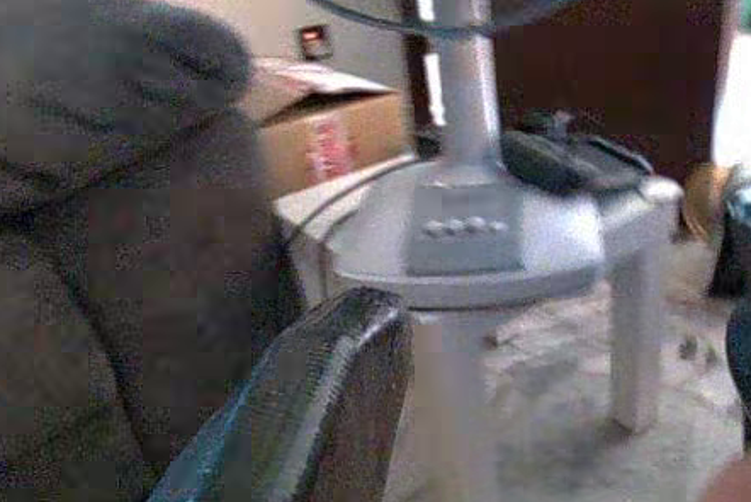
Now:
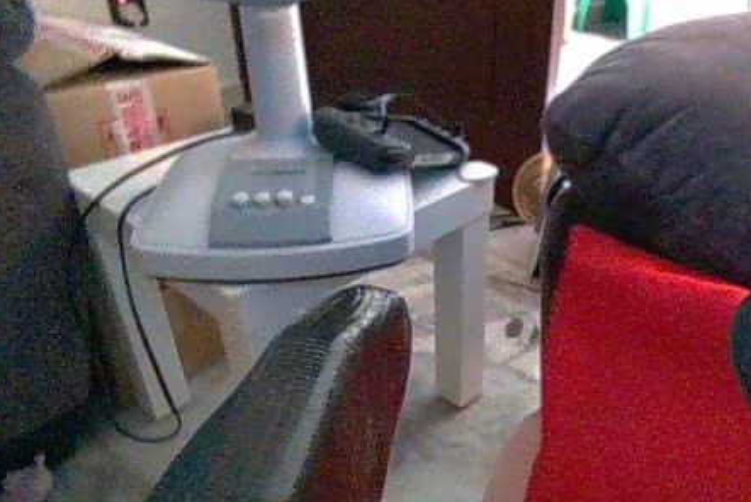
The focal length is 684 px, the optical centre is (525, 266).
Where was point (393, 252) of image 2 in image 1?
[580, 277]
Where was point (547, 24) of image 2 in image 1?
[717, 33]
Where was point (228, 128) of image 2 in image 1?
[413, 155]
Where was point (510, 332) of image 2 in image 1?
[683, 354]
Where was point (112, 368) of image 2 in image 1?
hidden
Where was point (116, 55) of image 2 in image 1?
[314, 90]
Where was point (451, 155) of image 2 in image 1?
[634, 175]
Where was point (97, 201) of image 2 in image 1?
[299, 229]
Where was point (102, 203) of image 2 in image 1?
[304, 231]
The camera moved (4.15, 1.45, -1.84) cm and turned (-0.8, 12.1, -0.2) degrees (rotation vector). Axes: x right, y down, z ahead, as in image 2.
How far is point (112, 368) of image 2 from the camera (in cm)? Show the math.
In image 1: hidden, so can't triangulate
Estimated depth ≈ 85.1 cm
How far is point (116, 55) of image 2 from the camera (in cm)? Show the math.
In image 1: (314, 90)
Lens distortion: small
Without the rotation = (314, 90) rotated by (0.8, -12.1, 0.2) degrees = (142, 61)
Parallax in x = 142 - 116 = 26 px
Pixels from centre = 142 - 525 = -383 px
Depth = (focal length × move right - pixels from centre × move ahead) / parallax = (684 × 4.15 - (-383) × (-1.84)) / 26 = (2838.6 - 704.72) / 26 = 2133.88 / 26 = 82.1 cm
